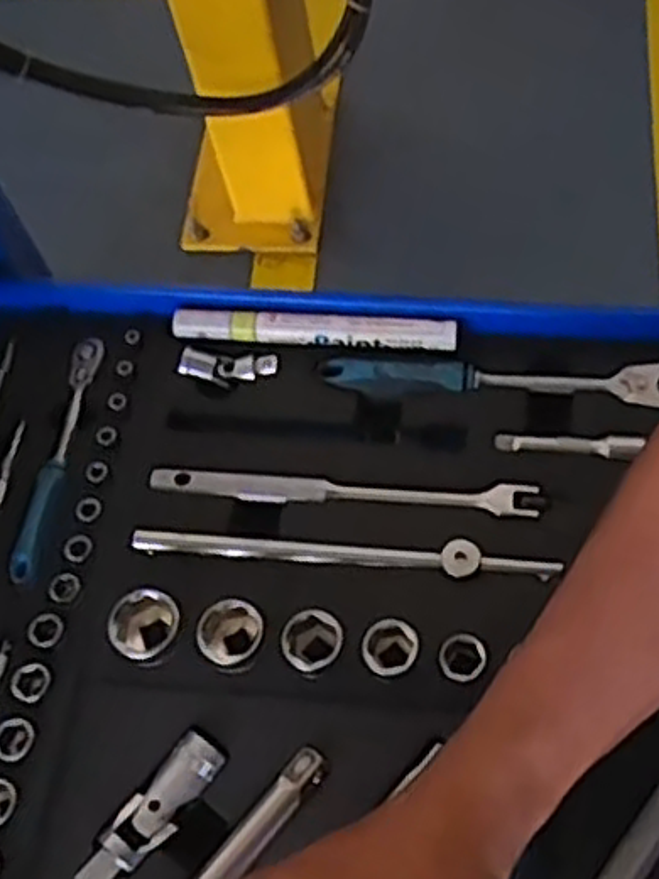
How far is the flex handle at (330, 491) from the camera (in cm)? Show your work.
Edges: (148, 480), (544, 503)
Real size across the line of sight ≈ 18.6 cm
Apparent size = sqrt((544 - 148)^2 + (503 - 480)^2) = 397 px
Focal length ≈ 990 px
Distance = focal length * real size / apparent size = 990 * 18.6 / 397 = 46.4 cm
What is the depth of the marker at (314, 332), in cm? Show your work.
Edges: (171, 323), (458, 336)
Real size across the line of sight ≈ 14.2 cm
Apparent size = sqrt((458 - 171)^2 + (336 - 323)^2) = 287 px
Distance = focal length * real size / apparent size = 990 * 14.2 / 287 = 49.0 cm
